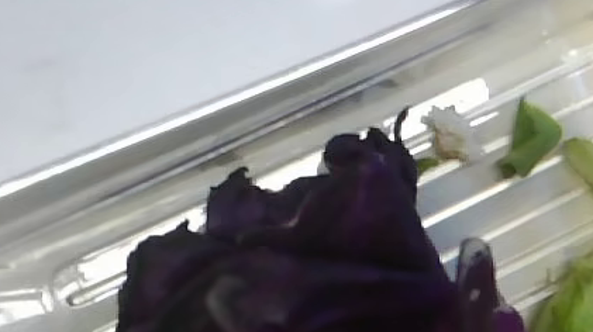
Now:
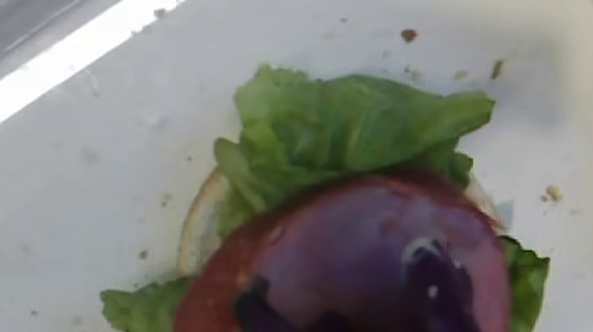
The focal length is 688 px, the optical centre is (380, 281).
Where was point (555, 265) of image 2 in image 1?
out of view
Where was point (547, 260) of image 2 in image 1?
out of view
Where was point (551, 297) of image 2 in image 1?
out of view
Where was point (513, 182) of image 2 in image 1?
out of view
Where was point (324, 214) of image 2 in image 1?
out of view
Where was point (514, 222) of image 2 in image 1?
out of view
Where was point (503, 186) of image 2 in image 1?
out of view
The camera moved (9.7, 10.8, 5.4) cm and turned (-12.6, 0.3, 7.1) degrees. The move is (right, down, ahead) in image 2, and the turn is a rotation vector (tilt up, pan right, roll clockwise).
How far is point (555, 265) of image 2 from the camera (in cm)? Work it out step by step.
Match in image 1: out of view, so can't triangulate
Depth ≈ 20.6 cm
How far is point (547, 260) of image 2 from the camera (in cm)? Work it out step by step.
Match in image 1: out of view, so can't triangulate
Depth ≈ 17.4 cm
